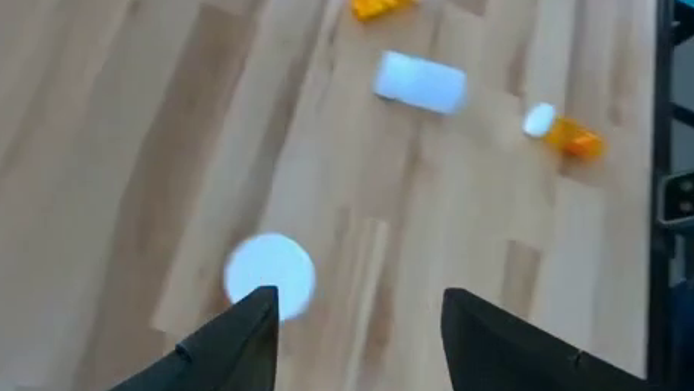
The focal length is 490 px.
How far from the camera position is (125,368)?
0.888 ft

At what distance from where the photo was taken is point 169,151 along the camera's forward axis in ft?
1.05

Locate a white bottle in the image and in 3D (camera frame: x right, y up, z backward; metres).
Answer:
(271, 271), at (-0.039, -0.039, -0.249)

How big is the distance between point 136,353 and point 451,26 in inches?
13.78

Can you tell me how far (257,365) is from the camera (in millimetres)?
81

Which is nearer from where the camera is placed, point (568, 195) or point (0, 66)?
point (0, 66)

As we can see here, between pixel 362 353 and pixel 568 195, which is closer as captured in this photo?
pixel 362 353

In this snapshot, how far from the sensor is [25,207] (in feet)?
0.92

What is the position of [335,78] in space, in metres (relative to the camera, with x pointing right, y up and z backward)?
(-0.009, 0.088, -0.377)

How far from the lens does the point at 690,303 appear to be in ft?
1.35

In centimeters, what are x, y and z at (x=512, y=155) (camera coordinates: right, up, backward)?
(13.3, 3.1, -40.6)

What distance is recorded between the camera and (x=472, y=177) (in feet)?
1.27

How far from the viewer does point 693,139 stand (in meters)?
1.76

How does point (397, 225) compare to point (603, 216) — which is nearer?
point (397, 225)

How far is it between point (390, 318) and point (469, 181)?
0.415 feet

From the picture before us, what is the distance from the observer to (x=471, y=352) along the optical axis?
89 millimetres

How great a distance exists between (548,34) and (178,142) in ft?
1.12

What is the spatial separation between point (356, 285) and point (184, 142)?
0.15 m
